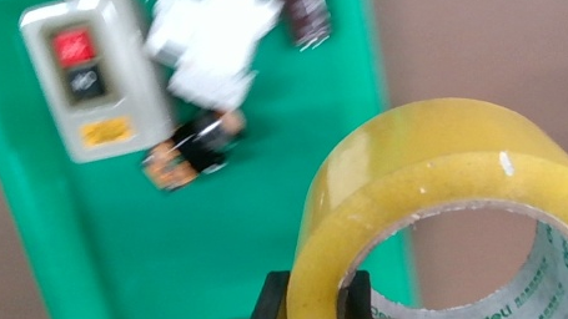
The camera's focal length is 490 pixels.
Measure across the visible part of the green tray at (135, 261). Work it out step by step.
Actual size ~ 26.2 cm
Edge pixels: (0, 180), (381, 108)
Apparent size = sqrt((381 - 0)**2 + (180 - 108)**2) = 388 px
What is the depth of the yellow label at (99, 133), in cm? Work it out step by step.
Actual size ~ 3.0 cm
Edge pixels: (83, 137), (130, 126)
Apparent size = sqrt((130 - 83)**2 + (137 - 126)**2) = 48 px
Depth = focal length * actual size / apparent size = 490 * 3.0 / 48 = 30.6 cm
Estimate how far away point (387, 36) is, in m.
0.338
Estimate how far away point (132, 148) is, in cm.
30.3
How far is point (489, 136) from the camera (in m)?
0.136
